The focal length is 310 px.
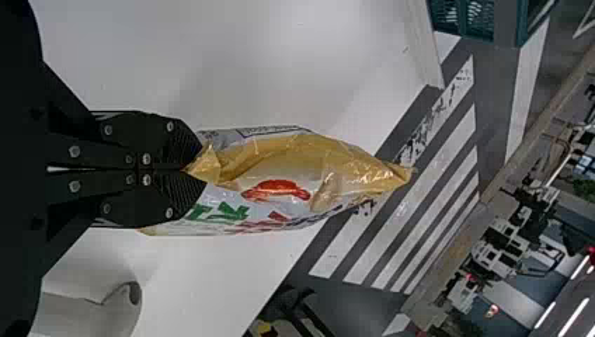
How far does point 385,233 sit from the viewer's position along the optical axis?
3.221m

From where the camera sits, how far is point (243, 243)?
510 millimetres

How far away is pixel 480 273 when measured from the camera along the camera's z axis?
8666 mm

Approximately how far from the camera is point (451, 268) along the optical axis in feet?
21.730

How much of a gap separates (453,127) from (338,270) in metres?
1.816

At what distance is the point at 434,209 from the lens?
4039 mm

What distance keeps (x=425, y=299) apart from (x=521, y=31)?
6.958m

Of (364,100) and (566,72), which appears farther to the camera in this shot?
(566,72)

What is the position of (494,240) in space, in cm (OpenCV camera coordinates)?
(504.8, 193.5, 794.0)

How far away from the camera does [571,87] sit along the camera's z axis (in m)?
5.671

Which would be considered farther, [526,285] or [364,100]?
[526,285]

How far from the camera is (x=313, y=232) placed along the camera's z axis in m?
0.646

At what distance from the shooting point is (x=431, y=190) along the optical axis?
3549 millimetres

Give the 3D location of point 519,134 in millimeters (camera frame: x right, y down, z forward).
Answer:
(3843, -585, 5339)

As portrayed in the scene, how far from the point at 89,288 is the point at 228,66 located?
310mm

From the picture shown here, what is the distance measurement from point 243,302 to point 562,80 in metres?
7.106

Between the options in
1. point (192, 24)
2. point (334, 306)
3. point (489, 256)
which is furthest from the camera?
point (489, 256)
